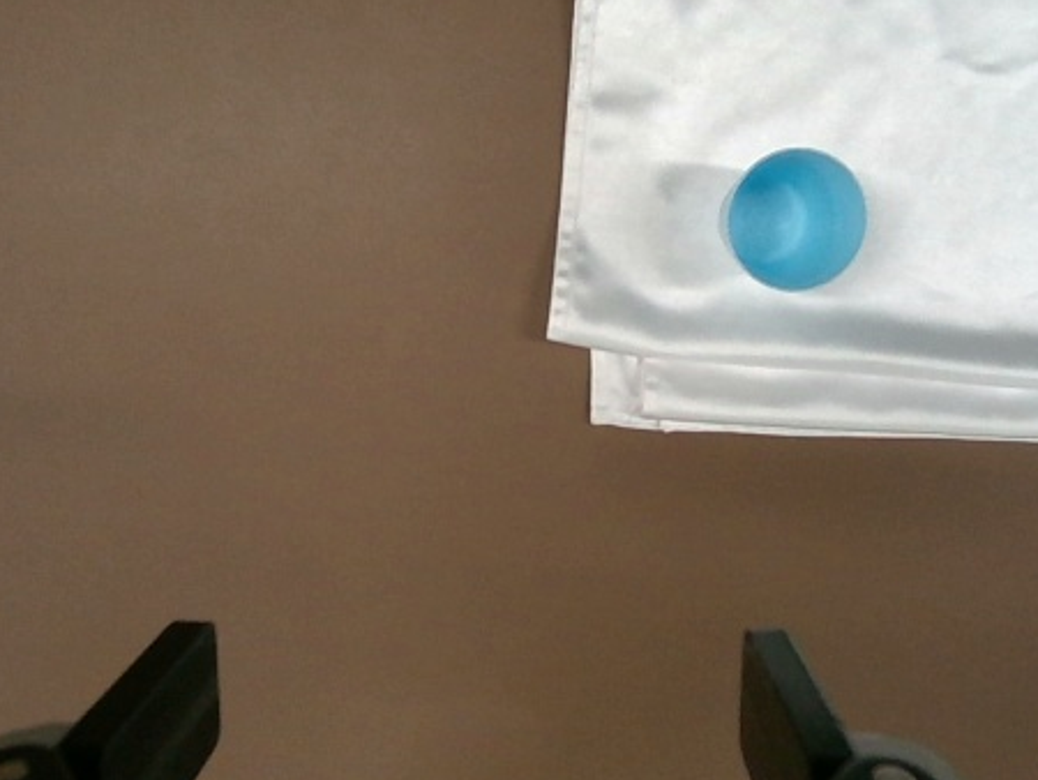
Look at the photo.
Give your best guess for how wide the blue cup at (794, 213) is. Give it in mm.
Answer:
76 millimetres
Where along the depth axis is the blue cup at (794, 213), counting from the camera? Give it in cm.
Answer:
48.1 centimetres
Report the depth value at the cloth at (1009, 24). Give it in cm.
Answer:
53.8 centimetres
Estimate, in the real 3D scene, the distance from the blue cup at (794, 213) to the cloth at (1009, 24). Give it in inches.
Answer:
7.9 inches
